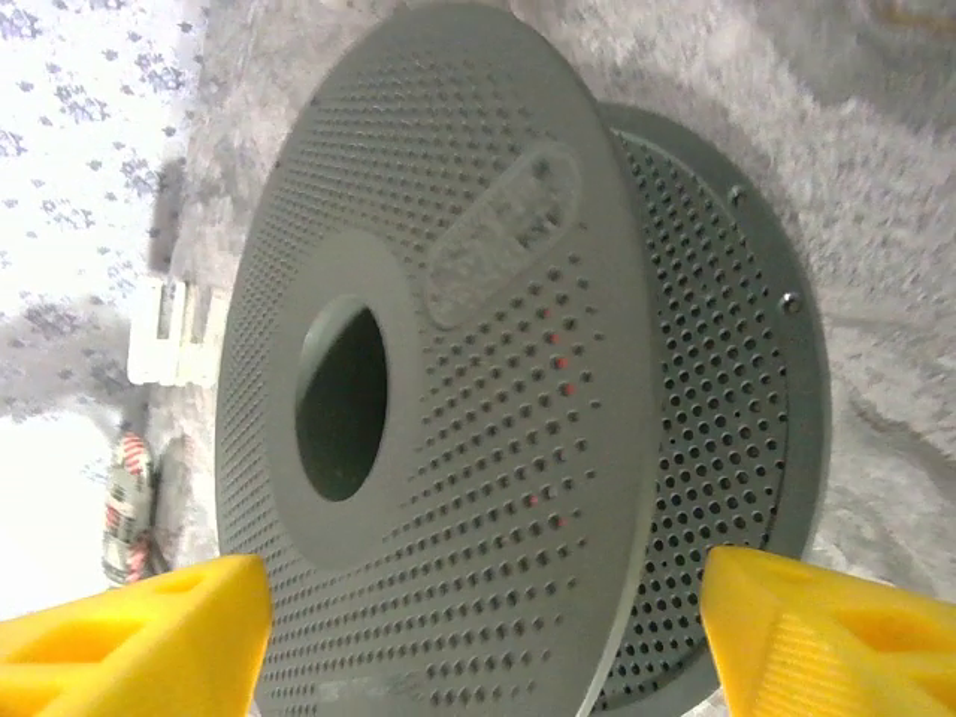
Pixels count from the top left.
Query: What's the left-right and up-down distance between where the gripper is pointing and the spool? In mm, please.
Result: Right 2 millimeters, up 25 millimeters.
Query: Please estimate how far the spool lies ahead of the gripper tips along its pointing axis. In mm, please.
Result: 25 millimeters.
